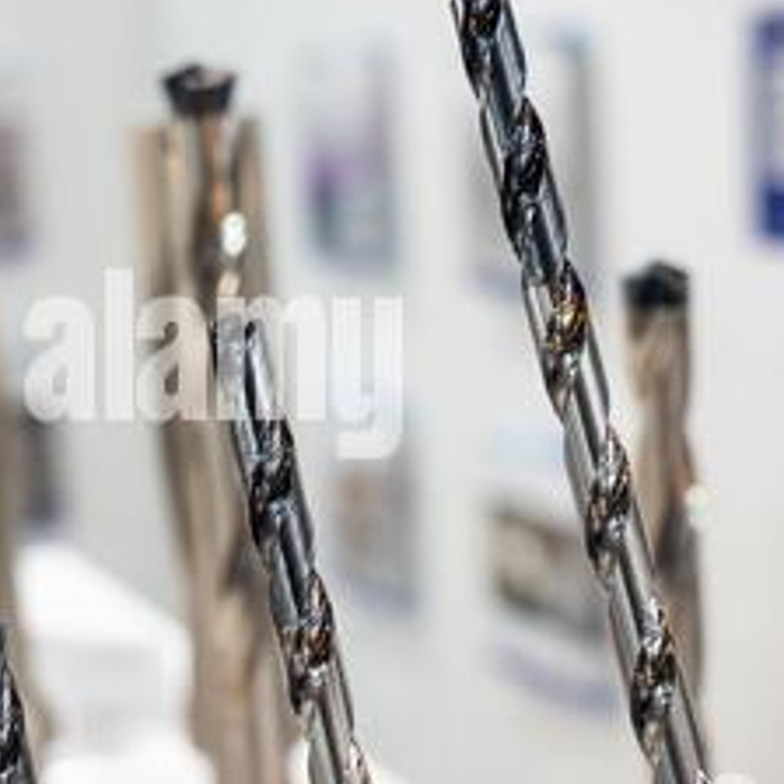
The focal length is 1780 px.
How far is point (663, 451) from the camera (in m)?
0.44
